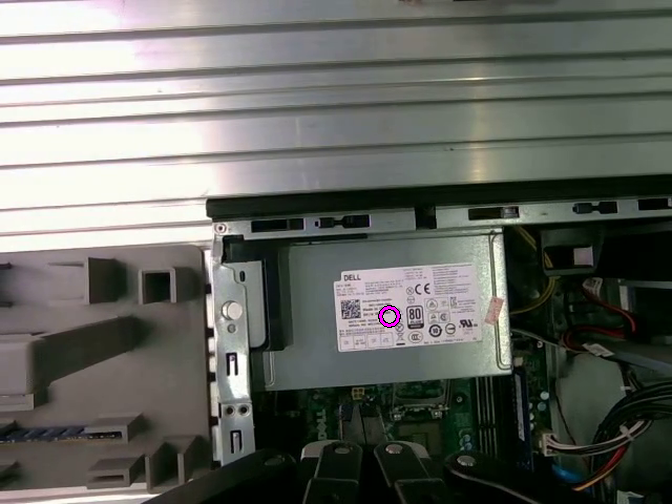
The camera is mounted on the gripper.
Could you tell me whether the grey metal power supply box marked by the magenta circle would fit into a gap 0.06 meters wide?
no
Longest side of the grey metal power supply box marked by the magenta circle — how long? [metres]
0.112 meters
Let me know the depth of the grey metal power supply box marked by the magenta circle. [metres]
0.221 meters
